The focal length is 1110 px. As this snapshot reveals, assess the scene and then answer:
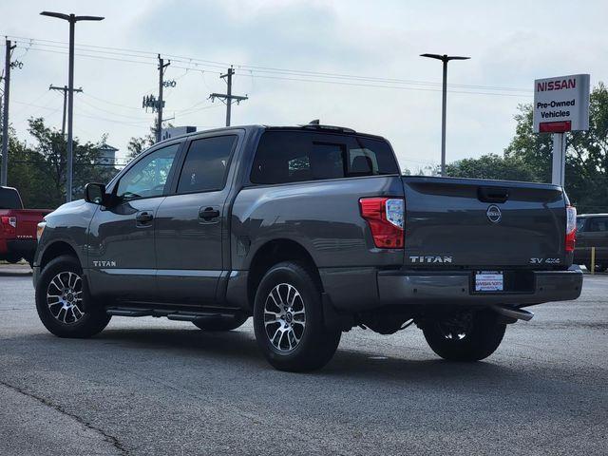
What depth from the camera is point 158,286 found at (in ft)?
31.8

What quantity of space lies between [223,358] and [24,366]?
5.43ft

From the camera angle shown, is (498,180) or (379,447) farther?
(498,180)

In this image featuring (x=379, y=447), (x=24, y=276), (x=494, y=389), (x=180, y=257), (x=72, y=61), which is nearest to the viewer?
(x=379, y=447)

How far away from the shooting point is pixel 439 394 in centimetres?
739

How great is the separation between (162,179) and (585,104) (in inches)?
1261

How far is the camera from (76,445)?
5.59 metres

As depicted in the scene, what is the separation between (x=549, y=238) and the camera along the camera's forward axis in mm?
8461

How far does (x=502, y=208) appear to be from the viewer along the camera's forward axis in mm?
8172

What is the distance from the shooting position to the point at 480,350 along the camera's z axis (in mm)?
9242

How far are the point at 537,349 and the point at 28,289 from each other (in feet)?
33.1

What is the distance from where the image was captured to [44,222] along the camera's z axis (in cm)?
1120

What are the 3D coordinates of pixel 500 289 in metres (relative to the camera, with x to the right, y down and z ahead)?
(1.43, 0.45, 8.09)

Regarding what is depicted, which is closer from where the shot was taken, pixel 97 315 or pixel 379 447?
pixel 379 447

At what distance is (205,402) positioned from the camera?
686cm

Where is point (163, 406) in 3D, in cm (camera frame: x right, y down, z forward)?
(-84, 107, 669)

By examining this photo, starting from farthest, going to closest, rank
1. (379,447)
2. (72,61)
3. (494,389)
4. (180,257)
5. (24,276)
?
(72,61)
(24,276)
(180,257)
(494,389)
(379,447)

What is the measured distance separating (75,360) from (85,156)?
69679mm

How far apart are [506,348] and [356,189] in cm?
337

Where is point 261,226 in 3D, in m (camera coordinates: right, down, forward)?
(-0.33, -0.01, 8.58)

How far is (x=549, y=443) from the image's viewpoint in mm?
5781

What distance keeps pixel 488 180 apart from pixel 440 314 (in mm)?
1077
